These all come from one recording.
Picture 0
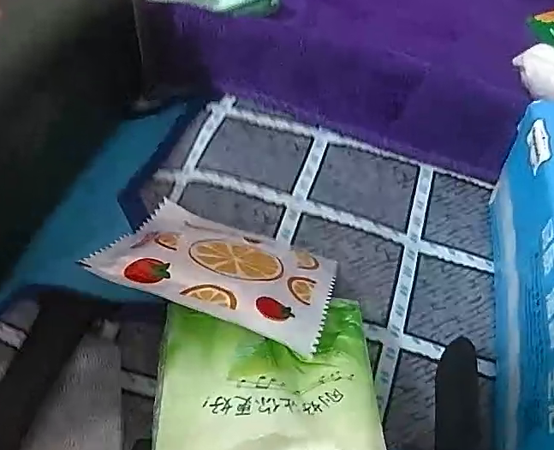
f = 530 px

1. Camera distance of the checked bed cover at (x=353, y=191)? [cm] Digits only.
19.5
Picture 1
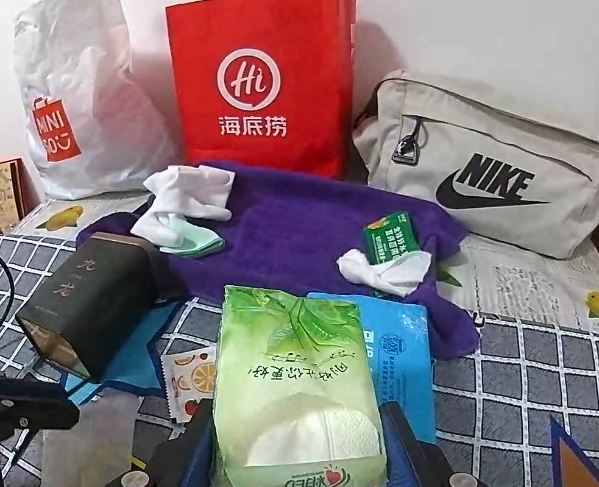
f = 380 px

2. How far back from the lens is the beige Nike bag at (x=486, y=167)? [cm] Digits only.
40.3
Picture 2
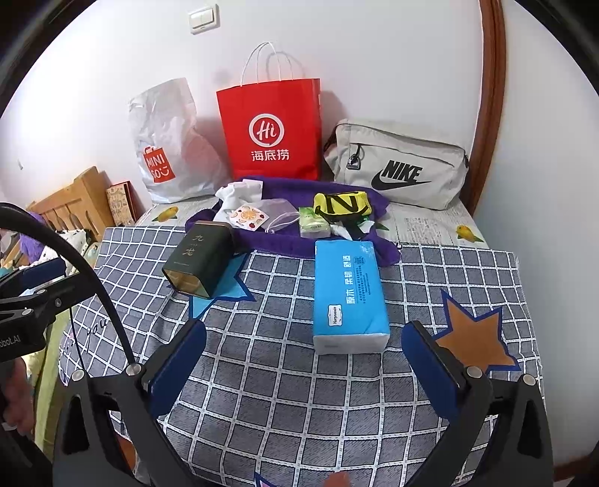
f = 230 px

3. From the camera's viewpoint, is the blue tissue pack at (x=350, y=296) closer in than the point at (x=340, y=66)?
Yes
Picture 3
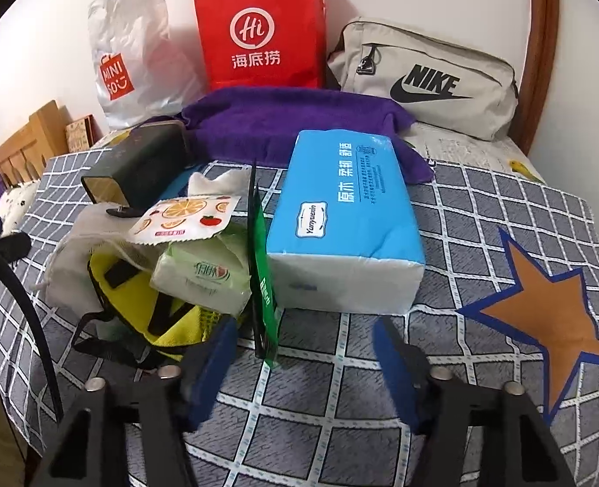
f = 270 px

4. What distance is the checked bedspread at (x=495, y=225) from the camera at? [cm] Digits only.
21.9
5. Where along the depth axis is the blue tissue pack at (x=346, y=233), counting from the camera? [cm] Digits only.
14.0
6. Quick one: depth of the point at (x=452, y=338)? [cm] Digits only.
14.5
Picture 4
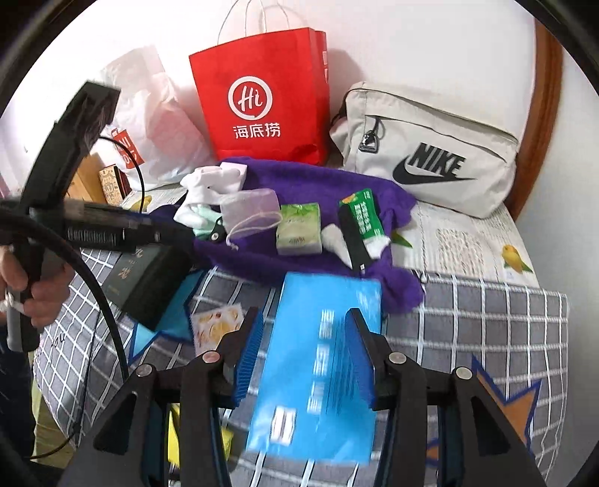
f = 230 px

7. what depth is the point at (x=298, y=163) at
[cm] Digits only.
38.0
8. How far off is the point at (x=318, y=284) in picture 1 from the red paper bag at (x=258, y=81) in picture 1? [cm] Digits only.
27.6
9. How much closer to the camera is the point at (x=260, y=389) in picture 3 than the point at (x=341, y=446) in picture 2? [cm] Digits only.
4.0
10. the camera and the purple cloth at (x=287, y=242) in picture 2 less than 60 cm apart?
Yes
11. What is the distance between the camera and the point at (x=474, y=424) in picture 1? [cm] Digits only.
22.9
